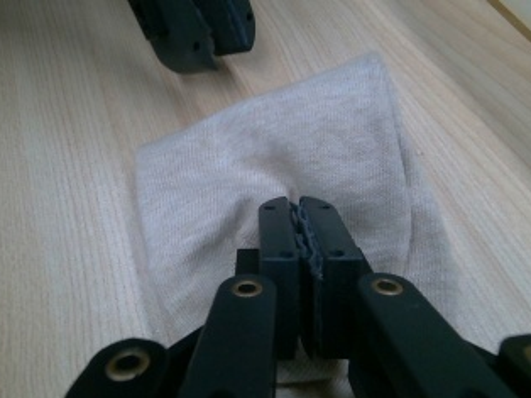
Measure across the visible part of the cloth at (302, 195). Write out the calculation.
Actual span ≈ 9.9 cm
Edges: (138, 212), (425, 184)
Span in pixels = √((425 − 138)² + (212 − 184)²) = 288 px
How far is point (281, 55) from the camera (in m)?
0.162
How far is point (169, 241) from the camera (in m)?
0.105
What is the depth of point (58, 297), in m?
0.118
